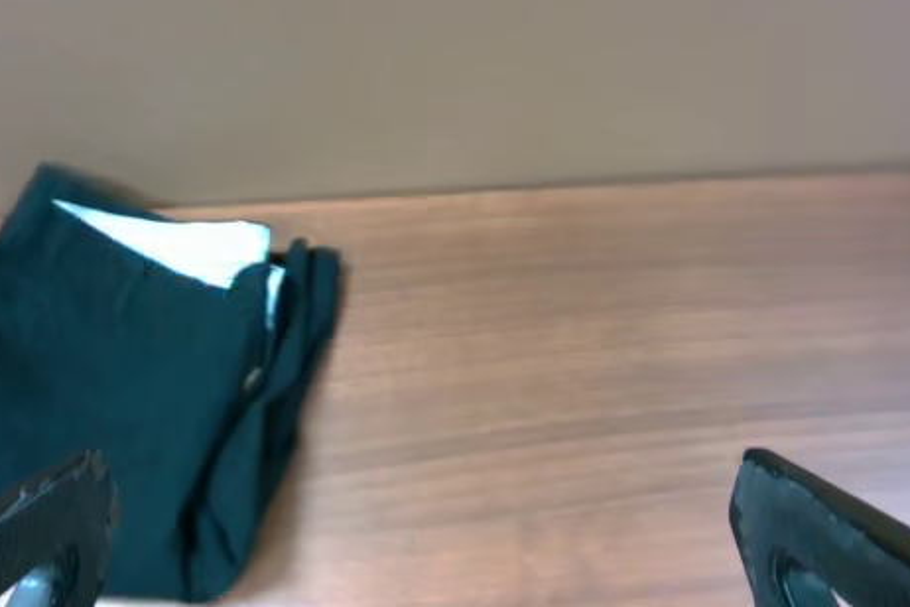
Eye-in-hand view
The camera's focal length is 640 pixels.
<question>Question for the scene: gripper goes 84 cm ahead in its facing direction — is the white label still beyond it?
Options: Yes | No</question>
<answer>No</answer>
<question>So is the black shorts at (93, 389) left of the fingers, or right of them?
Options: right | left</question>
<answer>left</answer>
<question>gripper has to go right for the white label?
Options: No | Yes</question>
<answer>No</answer>
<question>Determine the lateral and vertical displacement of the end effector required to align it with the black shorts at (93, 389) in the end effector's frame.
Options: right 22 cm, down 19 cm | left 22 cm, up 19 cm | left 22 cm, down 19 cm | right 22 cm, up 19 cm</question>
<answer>left 22 cm, down 19 cm</answer>
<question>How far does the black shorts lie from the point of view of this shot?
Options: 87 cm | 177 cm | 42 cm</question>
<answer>42 cm</answer>
